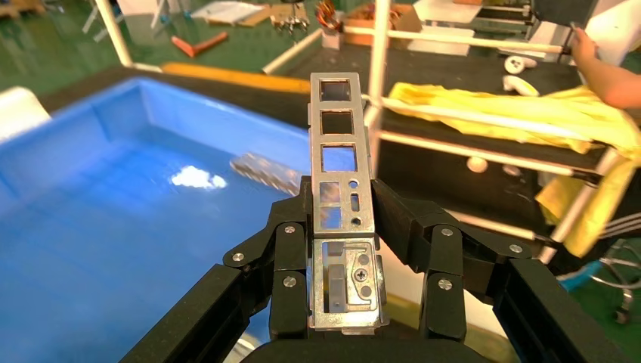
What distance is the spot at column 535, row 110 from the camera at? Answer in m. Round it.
around 1.04 m
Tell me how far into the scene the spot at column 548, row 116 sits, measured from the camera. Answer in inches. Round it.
around 40 in
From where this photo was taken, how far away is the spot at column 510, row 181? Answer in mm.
around 1362 mm
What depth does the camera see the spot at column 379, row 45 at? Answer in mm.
around 631 mm
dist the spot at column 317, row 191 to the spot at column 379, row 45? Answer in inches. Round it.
around 22 in
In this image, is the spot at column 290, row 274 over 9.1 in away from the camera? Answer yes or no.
no
